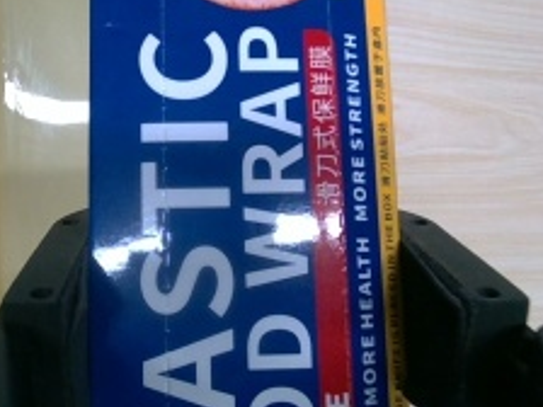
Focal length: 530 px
Question: 4 cm — is pixel x=258, y=27 closer than that to the camera?
Answer: no

Question: Depth of pixel x=486, y=245 from the viewer in centimeters? Roughly is fine. Tell me briefly.
Answer: I'd estimate 44 cm.

Question: Looking at this photo, what's the depth of pixel x=507, y=333 in centimeters? Roughly is fine. Tell me briefly.
Answer: Roughly 8 cm.

Question: What's the range from the camera to pixel x=141, y=255 in centimeters? Roughly is fine. Tell me briefly.
Answer: Roughly 8 cm from the viewpoint.

Question: please estimate depth for pixel x=381, y=391
[centimeters] Roughly is fine. Tell me briefly.
Answer: Its depth is about 9 cm.

